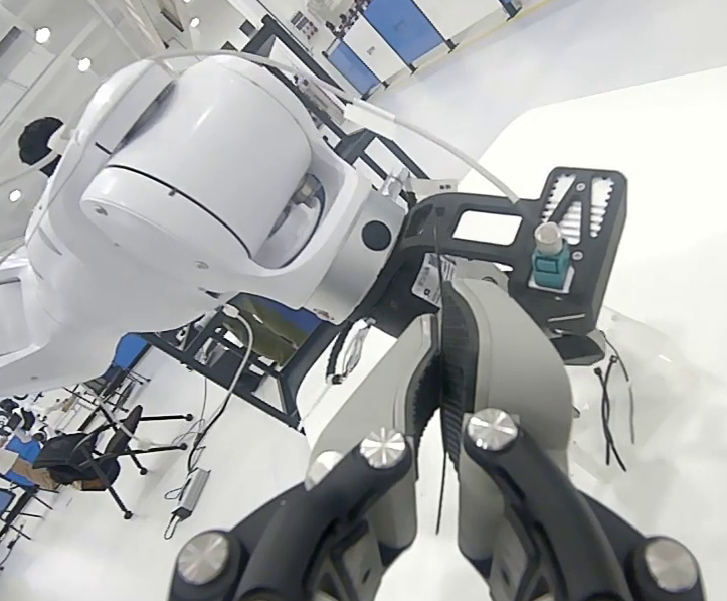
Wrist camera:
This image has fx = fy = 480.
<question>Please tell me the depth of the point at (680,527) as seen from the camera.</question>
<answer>0.225 metres.</answer>
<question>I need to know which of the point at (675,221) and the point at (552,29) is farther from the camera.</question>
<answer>The point at (552,29).</answer>
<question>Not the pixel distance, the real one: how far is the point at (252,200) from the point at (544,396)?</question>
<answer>0.174 metres.</answer>
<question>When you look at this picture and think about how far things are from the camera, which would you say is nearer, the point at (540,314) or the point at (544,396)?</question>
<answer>The point at (544,396).</answer>
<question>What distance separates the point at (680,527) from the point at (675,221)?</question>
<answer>0.244 metres.</answer>
